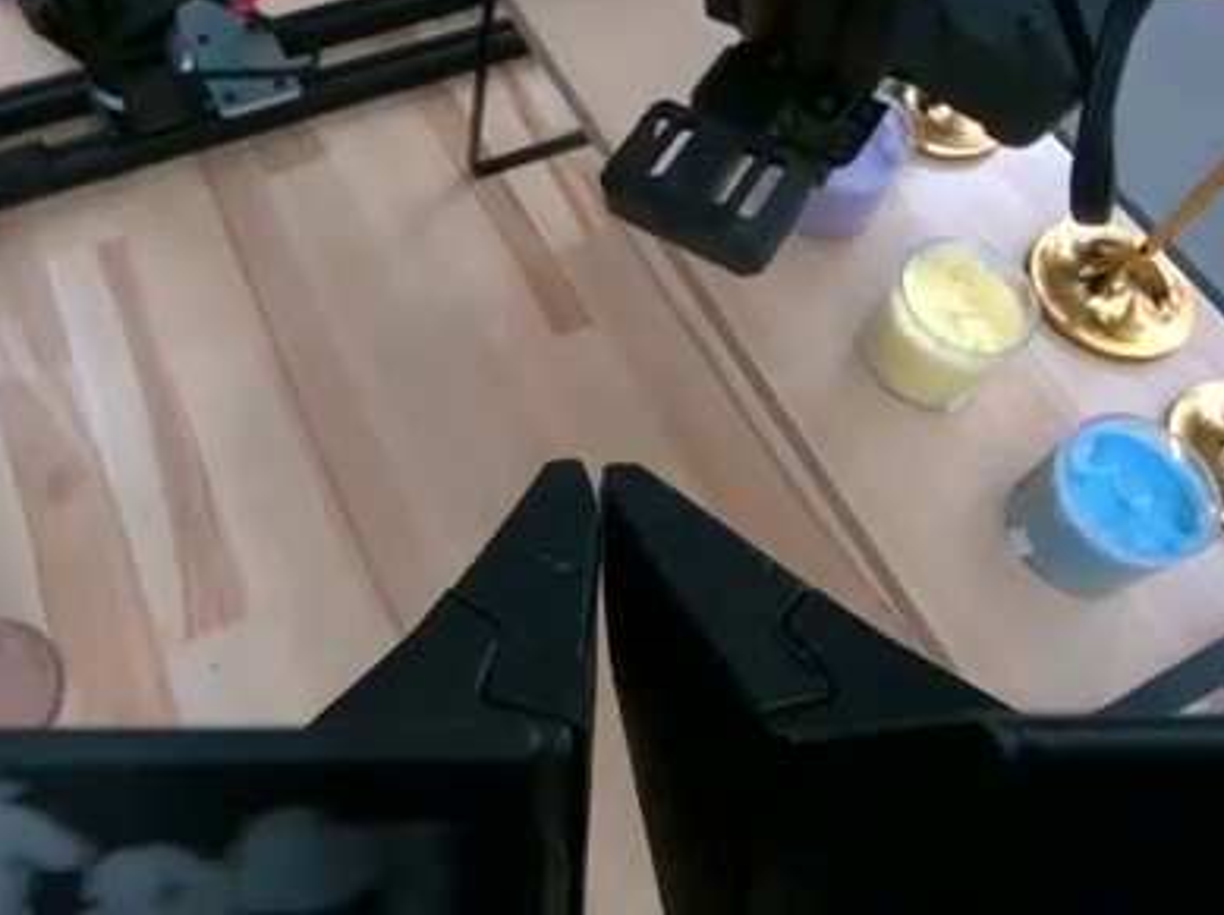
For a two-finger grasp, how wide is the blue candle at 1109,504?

Roughly 6.3 cm.

